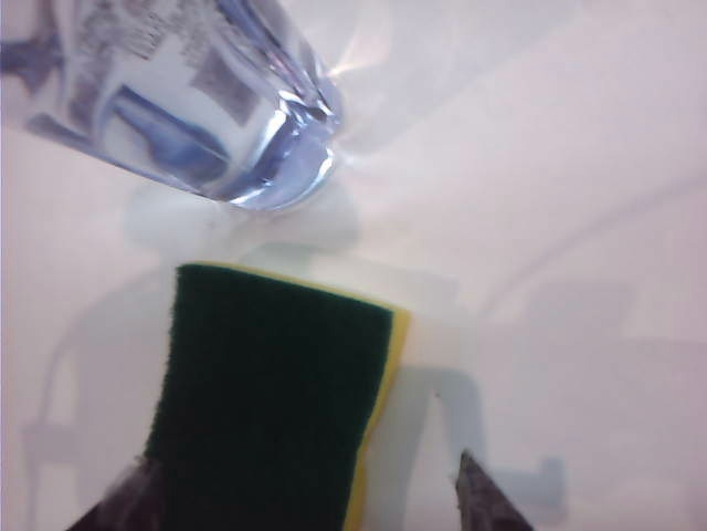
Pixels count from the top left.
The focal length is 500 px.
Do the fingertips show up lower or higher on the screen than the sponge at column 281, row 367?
The fingertips are lower in the image.
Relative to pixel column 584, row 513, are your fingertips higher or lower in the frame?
The fingertips are higher in the frame.
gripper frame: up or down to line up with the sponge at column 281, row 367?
Move the gripper down.
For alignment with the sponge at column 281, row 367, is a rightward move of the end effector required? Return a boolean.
false
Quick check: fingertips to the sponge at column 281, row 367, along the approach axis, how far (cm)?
Estimated 4.9cm.
